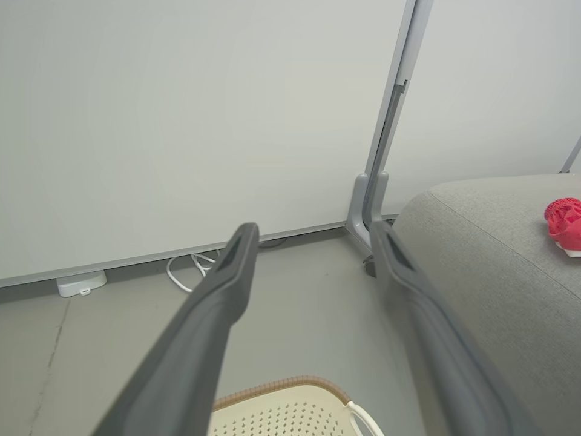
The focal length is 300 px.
Quick one: the surface at (338, 192) or the surface at (370, 81), which is farther out from the camera?
The surface at (338, 192).
What distance separates the surface at (374, 125) from the surface at (253, 69) (centimeters)?
35.5 centimeters.
Need depth of the surface at (123, 132) from the camera. Answer in centimeters.
57.2 centimeters.
Camera distance of the surface at (374, 125) (centimeters)?
77.4 centimeters.
Report the depth value at the surface at (253, 69). Answer in centimeters.
58.8 centimeters.
